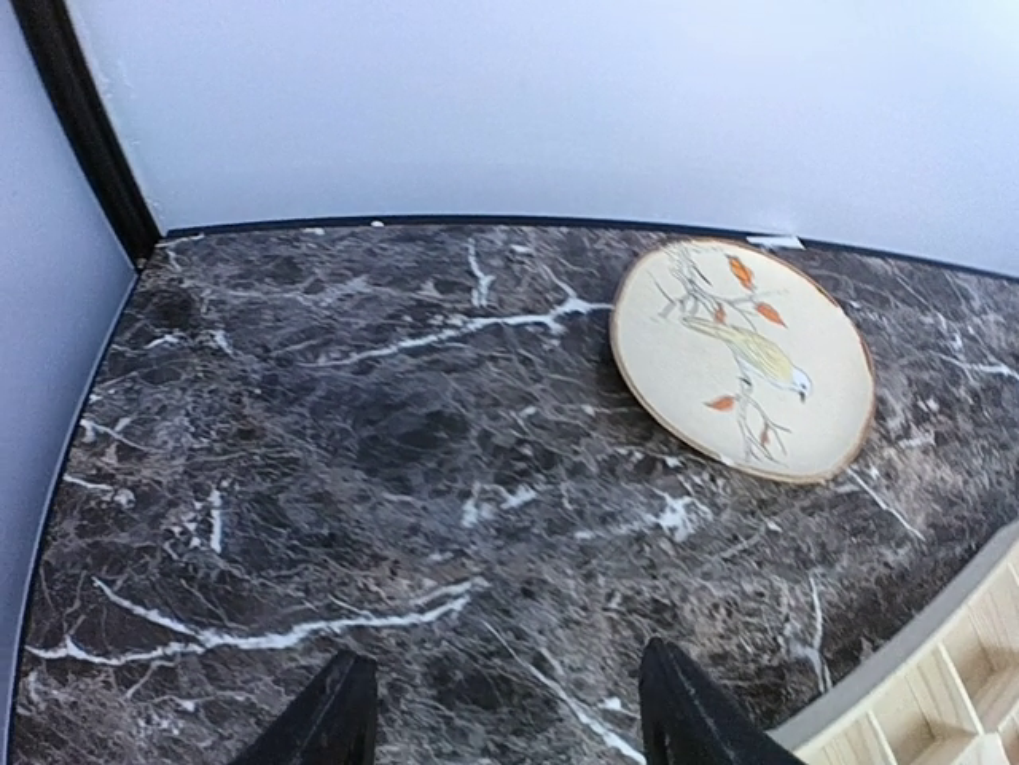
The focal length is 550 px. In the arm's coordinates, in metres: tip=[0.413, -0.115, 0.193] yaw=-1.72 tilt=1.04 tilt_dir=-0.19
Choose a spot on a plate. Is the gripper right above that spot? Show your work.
Plate: at (734, 349)
Spot straight below the gripper: (481, 706)
Gap right in the picture: about 0.173 m
Gap up in the picture: about 0.211 m
Picture right, in the arm's axes = (cos(yaw), sin(yaw)) = (cos(-1.72), sin(-1.72)) = (-0.149, -0.989)
Picture up, in the arm's axes = (-sin(yaw), cos(yaw)) = (0.989, -0.149)
Move = gap right * picture right + gap up * picture up = 0.173 * (-0.149, -0.989) + 0.211 * (0.989, -0.149) = (0.183, -0.203) m
Target = tip + move = (0.413, -0.115) + (0.183, -0.203) = (0.596, -0.318) m
Distance to move = sqrt(0.183^2 + (-0.203)^2) = 0.273 m
Lined up (within 0.02 m)? 0.273 >= 0.02, so no
